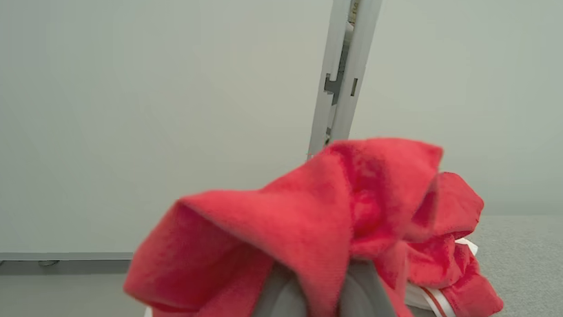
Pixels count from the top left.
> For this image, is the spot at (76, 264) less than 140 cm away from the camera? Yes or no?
yes
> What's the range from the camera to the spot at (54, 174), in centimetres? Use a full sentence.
From the viewpoint of this photo, the spot at (54, 174) is 65.6 cm away.
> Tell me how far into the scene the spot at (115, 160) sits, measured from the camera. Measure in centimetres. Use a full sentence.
Looking through the camera, the spot at (115, 160) is about 65.8 cm away.
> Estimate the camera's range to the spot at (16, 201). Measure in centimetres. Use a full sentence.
From the viewpoint of this photo, the spot at (16, 201) is 67.0 cm away.
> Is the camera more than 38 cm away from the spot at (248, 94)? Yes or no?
yes
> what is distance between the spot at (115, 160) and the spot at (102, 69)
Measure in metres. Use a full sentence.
A straight line from the spot at (115, 160) to the spot at (102, 69) would be 0.166 m long.
